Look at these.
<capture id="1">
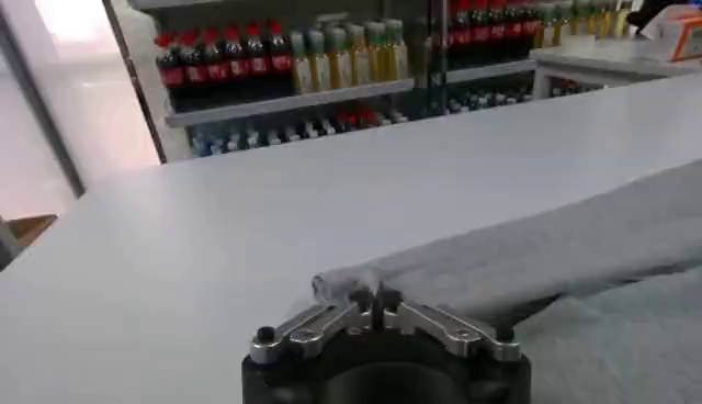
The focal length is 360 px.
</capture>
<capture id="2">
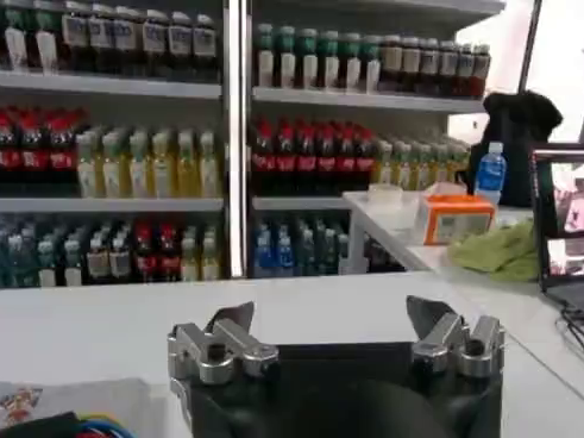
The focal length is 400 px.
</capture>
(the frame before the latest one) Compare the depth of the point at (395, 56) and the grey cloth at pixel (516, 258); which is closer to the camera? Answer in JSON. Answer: {"value": "grey cloth at pixel (516, 258)"}
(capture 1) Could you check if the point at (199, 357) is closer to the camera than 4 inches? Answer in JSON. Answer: {"value": false}
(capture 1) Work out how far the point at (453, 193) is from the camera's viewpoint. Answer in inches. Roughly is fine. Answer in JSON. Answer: {"value_in": 15}
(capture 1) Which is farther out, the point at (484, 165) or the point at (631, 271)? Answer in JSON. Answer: {"value": "point at (484, 165)"}
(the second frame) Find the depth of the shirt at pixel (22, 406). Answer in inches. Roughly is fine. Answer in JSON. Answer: {"value_in": 15}
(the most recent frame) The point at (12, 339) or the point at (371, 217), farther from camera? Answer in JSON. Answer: {"value": "point at (371, 217)"}
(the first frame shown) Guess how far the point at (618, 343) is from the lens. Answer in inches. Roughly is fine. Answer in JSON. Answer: {"value_in": 8}
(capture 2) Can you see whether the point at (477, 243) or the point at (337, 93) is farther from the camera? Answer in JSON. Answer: {"value": "point at (337, 93)"}
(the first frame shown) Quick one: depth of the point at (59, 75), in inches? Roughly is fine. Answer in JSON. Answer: {"value_in": 63}
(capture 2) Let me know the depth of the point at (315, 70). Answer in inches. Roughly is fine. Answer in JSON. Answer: {"value_in": 52}
